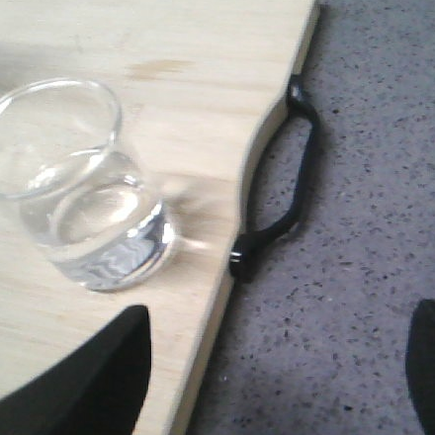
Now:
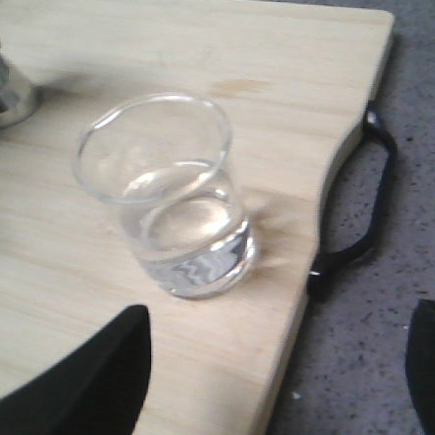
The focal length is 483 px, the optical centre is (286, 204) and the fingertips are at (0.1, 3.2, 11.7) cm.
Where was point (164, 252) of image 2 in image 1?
[75, 245]
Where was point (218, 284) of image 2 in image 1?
[137, 273]
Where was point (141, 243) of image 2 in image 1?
[50, 238]
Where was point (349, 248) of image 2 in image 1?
[272, 226]
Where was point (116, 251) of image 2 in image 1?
[28, 249]
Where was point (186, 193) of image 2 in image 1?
[80, 180]
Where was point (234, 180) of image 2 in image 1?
[140, 164]
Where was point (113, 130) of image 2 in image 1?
[3, 122]
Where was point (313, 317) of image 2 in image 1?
[239, 298]
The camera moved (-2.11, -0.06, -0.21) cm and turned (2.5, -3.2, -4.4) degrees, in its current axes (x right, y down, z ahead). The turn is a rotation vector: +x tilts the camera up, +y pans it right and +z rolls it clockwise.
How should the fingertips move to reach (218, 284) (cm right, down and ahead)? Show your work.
In image 1: (137, 273)
Lens distortion: small
With the camera's turn undone = (137, 273) rotated by (-2.5, 3.2, 4.4) degrees = (160, 283)
Disparity in x = 160 − 218 = -58 px
Pixels from centre = 160 − 286 = -126 px
Depth = (focal length × move right − pixels from centre × move ahead) ÷ disparity = (483 × (-2.11) − (-126) × (-0.21)) ÷ (-58) = (-1019.13 − 26.46) ÷ (-58) = -1045.59 ÷ (-58) = 18.0 cm
Right of the camera = (x − centre x) × depth ÷ focal length = (218 − 286) × 18.0 ÷ 483 = -2.5 cm
Down from the camera = (y − centre y) × depth ÷ focal length = (284 − 204) × 18.0 ÷ 483 = 3.0 cm
Offset = (right, down, depth) − fingertips = (-2.5, 3.0, 18.0) − (0.1, 3.2, 11.7) = (-2.6, -0.2, 6.3) cm
Would the fingertips close on that exact spot? no
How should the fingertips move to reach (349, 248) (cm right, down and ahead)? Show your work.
In image 1: (272, 226)
Lens distortion: small
With the camera's turn undone = (272, 226) rotated by (-2.5, 3.2, 4.4) degrees = (296, 247)
Disparity in x = 296 − 349 = -53 px
Pixels from centre = 296 − 286 = 10 px
Depth = (focal length × move right − pixels from centre × move ahead) ÷ disparity = (483 × (-2.11) − 10 × (-0.21)) ÷ (-53) = (-1019.13 − (-2.1)) ÷ (-53) = -1017.03 ÷ (-53) = 19.2 cm
Right of the camera = (x − centre x) × depth ÷ focal length = (349 − 286) × 19.2 ÷ 483 = 2.5 cm
Down from the camera = (y − centre y) × depth ÷ focal length = (248 − 204) × 19.2 ÷ 483 = 1.7 cm
Offset = (right, down, depth) − fingertips = (2.5, 1.7, 19.2) − (0.1, 3.2, 11.7) = (2.4, -1.5, 7.5) cm
Would the fingertips close on that exact spot? no
